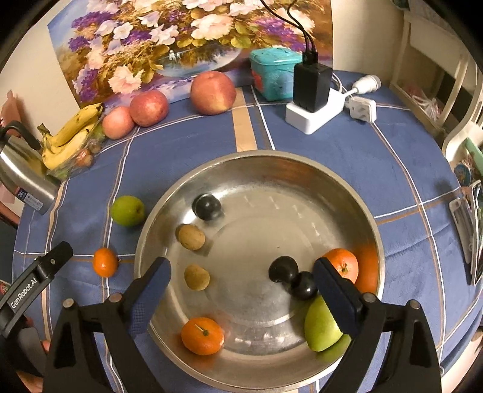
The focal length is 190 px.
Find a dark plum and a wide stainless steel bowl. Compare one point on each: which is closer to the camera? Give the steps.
Dark plum: pixel (284, 269), depth ≈ 14.6 cm
Wide stainless steel bowl: pixel (284, 203), depth ≈ 19.2 cm
Depths: 14.6 < 19.2
Closer to the camera: dark plum
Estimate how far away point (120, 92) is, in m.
0.28
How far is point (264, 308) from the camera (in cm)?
15.2
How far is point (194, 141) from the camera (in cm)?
25.1
